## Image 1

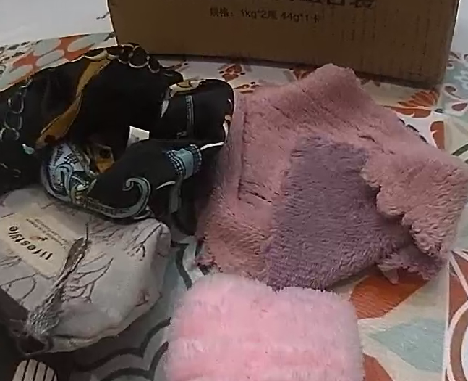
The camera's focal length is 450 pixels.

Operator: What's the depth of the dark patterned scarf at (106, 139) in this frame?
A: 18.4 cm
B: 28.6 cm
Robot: A
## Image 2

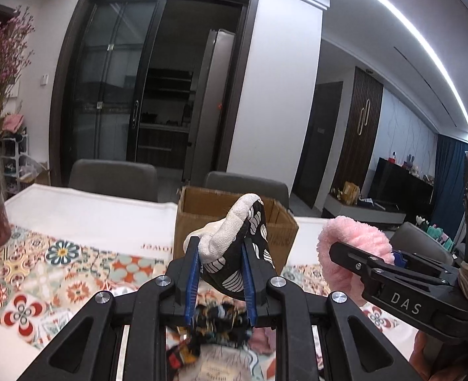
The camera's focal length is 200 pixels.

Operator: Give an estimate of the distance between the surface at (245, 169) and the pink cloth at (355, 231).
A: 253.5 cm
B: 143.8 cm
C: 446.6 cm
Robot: B
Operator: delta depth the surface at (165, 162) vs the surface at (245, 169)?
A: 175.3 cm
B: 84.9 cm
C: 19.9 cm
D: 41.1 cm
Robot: A
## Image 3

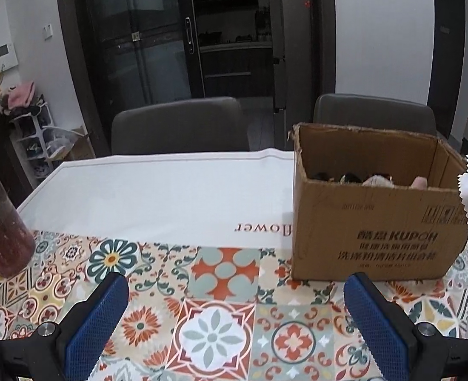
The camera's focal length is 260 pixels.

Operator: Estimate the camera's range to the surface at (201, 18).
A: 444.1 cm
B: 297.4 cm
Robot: B
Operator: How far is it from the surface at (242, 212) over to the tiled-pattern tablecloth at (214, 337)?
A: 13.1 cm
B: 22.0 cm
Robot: B
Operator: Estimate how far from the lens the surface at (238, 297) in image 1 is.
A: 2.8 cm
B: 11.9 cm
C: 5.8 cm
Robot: B
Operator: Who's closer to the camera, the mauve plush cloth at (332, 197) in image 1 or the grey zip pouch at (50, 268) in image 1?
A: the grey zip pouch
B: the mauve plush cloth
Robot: A
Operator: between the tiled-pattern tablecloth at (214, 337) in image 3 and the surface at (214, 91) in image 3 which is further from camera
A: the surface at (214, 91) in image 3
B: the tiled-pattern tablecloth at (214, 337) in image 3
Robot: A
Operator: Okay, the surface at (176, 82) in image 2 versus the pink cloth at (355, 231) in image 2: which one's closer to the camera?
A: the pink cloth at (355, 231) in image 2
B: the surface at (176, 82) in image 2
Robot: A
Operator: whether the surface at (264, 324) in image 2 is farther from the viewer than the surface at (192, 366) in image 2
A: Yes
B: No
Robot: B
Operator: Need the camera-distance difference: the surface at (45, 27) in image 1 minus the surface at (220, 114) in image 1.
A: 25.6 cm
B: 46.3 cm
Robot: A
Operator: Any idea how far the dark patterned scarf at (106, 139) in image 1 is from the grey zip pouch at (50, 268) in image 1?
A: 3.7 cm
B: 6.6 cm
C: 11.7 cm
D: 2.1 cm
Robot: B
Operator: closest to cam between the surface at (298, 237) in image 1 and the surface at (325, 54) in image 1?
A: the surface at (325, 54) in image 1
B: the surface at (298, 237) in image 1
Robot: B
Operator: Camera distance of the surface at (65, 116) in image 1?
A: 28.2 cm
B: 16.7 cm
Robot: B
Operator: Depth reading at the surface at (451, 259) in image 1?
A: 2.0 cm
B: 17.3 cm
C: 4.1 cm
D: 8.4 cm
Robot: B
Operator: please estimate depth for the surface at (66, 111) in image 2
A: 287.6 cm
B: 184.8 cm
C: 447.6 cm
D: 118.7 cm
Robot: D
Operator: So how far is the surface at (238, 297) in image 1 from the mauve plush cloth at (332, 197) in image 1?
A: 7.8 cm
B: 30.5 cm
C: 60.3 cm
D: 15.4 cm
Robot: A
